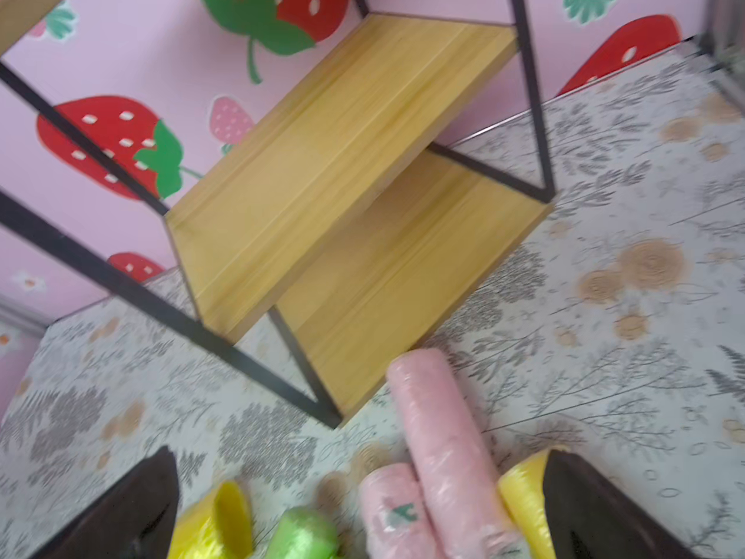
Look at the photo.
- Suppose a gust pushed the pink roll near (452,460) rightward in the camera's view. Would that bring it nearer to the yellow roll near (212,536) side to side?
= no
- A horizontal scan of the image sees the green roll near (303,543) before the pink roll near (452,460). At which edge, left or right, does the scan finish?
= right
